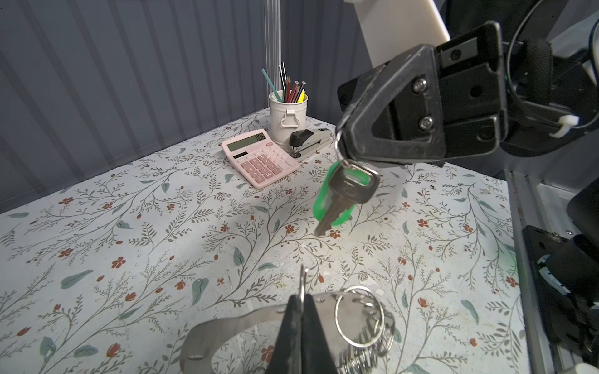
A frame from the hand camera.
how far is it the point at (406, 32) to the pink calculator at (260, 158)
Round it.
around 14 inches

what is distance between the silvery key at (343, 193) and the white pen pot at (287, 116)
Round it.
around 16 inches

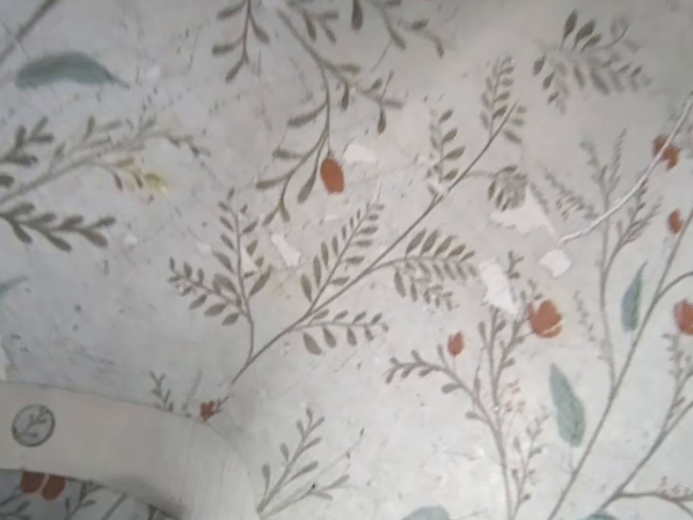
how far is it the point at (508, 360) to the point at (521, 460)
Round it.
around 1 inch

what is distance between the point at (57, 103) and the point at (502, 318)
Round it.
around 6 inches

